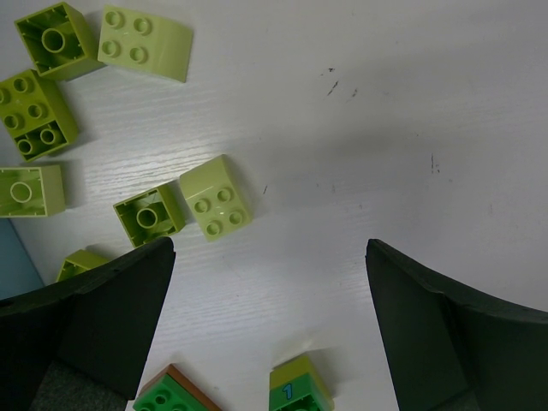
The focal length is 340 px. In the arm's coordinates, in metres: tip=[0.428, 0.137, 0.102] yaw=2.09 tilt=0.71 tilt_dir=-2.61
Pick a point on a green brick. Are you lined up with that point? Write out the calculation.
Green brick: at (31, 190)
Spot straight below the gripper: (275, 210)
Offset right in the picture ~ -0.151 m
Offset up in the picture ~ 0.017 m
Picture right, in the arm's axes = (cos(yaw), sin(yaw)) = (cos(2.09), sin(2.09)) = (-0.496, 0.868)
Picture up, in the arm's axes = (-sin(yaw), cos(yaw)) = (-0.868, -0.496)
Move = offset right * picture right + offset up * picture up = -0.151 * (-0.496, 0.868) + 0.017 * (-0.868, -0.496) = (0.060, -0.139) m
Target = tip + move = (0.428, 0.137) + (0.060, -0.139) = (0.488, -0.002) m
Distance to move = sqrt(0.060**2 + (-0.139)**2) = 0.151 m
Lined up (within 0.02 m)? 0.151 >= 0.02, so no
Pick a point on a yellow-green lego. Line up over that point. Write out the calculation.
Yellow-green lego: at (141, 42)
Spot straight below the gripper: (275, 210)
Offset right in the picture ~ -0.077 m
Offset up in the picture ~ 0.104 m
Picture right, in the arm's axes = (cos(yaw), sin(yaw)) = (cos(2.09), sin(2.09)) = (-0.496, 0.868)
Picture up, in the arm's axes = (-sin(yaw), cos(yaw)) = (-0.868, -0.496)
Move = offset right * picture right + offset up * picture up = -0.077 * (-0.496, 0.868) + 0.104 * (-0.868, -0.496) = (-0.052, -0.118) m
Target = tip + move = (0.428, 0.137) + (-0.052, -0.118) = (0.376, 0.019) m
Distance to move = sqrt((-0.052)**2 + (-0.118)**2) = 0.129 m
Lined up before the move (within 0.02 m)? 0.129 >= 0.02, so no
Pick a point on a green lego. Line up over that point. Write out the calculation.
Green lego: at (57, 38)
Spot straight below the gripper: (275, 210)
Offset right in the picture ~ -0.128 m
Offset up in the picture ~ 0.107 m
Picture right, in the arm's axes = (cos(yaw), sin(yaw)) = (cos(2.09), sin(2.09)) = (-0.496, 0.868)
Picture up, in the arm's axes = (-sin(yaw), cos(yaw)) = (-0.868, -0.496)
Move = offset right * picture right + offset up * picture up = -0.128 * (-0.496, 0.868) + 0.107 * (-0.868, -0.496) = (-0.029, -0.164) m
Target = tip + move = (0.428, 0.137) + (-0.029, -0.164) = (0.399, -0.027) m
Distance to move = sqrt((-0.029)**2 + (-0.164)**2) = 0.167 m
Lined up before the move (within 0.02 m)? 0.167 >= 0.02, so no
